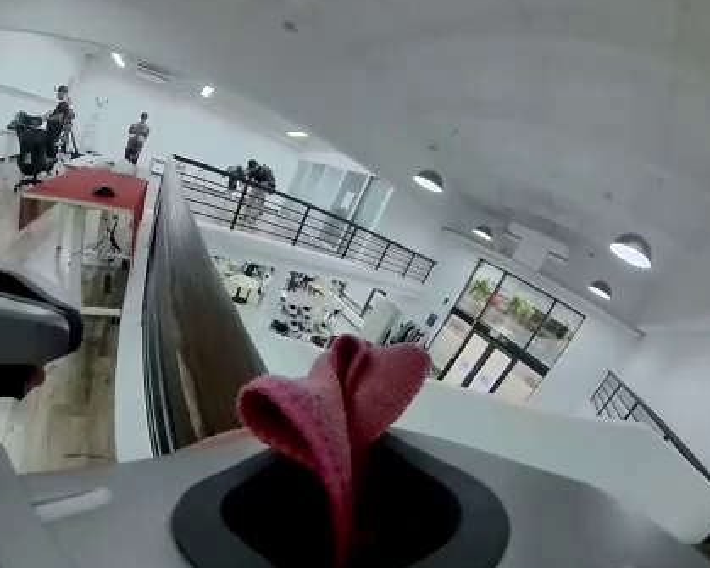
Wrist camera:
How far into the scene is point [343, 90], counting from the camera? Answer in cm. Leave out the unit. 355.0
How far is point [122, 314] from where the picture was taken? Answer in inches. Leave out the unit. 47.3
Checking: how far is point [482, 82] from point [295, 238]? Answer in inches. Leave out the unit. 152.3
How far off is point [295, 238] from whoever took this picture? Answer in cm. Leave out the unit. 477.3
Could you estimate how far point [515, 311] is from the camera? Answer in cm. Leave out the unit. 623.9
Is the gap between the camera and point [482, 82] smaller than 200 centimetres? no
